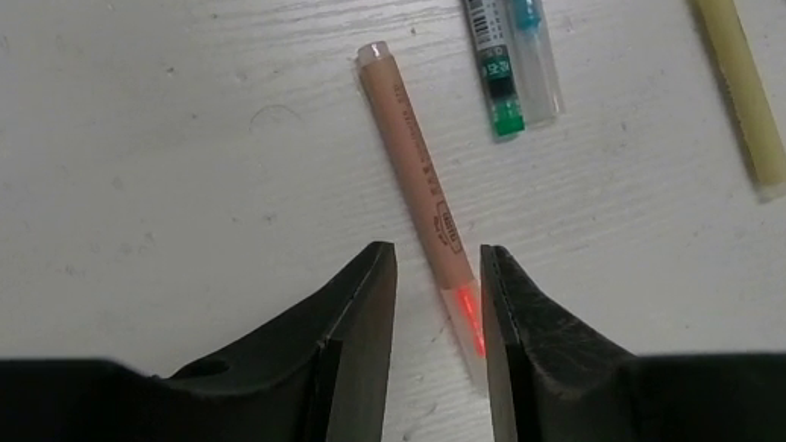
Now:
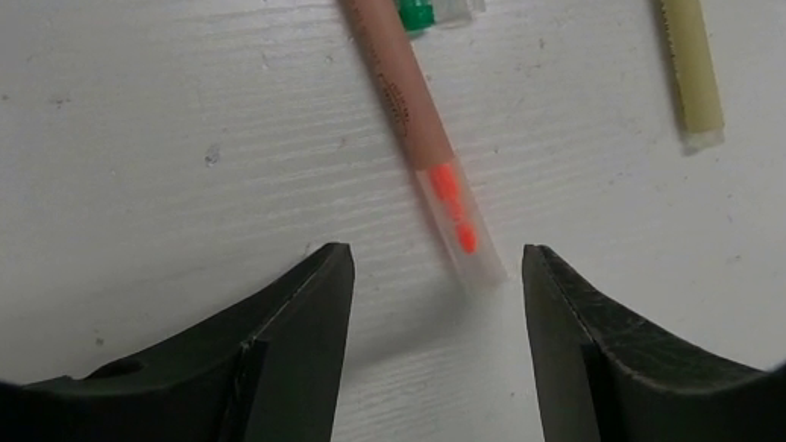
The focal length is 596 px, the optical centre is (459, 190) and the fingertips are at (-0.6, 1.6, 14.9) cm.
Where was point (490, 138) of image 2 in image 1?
[588, 209]
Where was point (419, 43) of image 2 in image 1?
[517, 141]
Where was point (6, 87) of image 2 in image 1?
[235, 212]
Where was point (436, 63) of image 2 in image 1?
[538, 152]
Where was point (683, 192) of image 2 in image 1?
[761, 236]
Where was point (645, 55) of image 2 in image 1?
[715, 123]
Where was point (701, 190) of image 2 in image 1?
[779, 233]
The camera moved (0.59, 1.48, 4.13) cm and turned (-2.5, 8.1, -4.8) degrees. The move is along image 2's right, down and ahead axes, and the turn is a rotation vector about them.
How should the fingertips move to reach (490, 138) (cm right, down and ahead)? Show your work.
In image 1: (588, 209)
Lens distortion: small
With the camera's turn undone = (588, 209) rotated by (2.5, -8.1, 4.8) degrees = (501, 190)
Shift in y = 190 - 138 = 52 px
Pixels from centre = 190 - 190 = 0 px
Depth = (focal length · move down - pixels from centre · move ahead) / shift = (596 · 1.48 - 0 · 4.13) / 52 = (882.08 - 0) / 52 = 882.08 / 52 = 17.0 cm
Right of the camera = (x - centre x) · depth / focal length = (490 - 459) · 17.0 / 596 = 0.9 cm
Down from the camera = (y - centre y) · depth / focal length = (138 - 190) · 17.0 / 596 = -1.5 cm
From the fingertips = (right, down, depth) - fingertips = (0.9, -1.5, 17.0) - (-0.6, 1.6, 14.9) = (1.5, -3.1, 2.1) cm
Between the fingers? no
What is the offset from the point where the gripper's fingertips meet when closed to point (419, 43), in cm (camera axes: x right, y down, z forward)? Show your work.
In image 1: (517, 141)
Lens distortion: small
With the camera's turn undone = (517, 141) rotated by (2.5, -8.1, 4.8) degrees = (438, 116)
Shift in y = 116 - 43 = 73 px
Pixels from centre = 116 - 190 = -74 px
Depth = (focal length · move down - pixels from centre · move ahead) / shift = (596 · 1.48 - (-74) · 4.13) / 73 = (882.08 - (-305.62)) / 73 = 1187.7 / 73 = 16.3 cm
Right of the camera = (x - centre x) · depth / focal length = (419 - 459) · 16.3 / 596 = -1.1 cm
Down from the camera = (y - centre y) · depth / focal length = (43 - 190) · 16.3 / 596 = -4.0 cm
From the fingertips = (right, down, depth) - fingertips = (-1.1, -4.0, 16.3) - (-0.6, 1.6, 14.9) = (-0.5, -5.6, 1.4) cm
Between the fingers? no
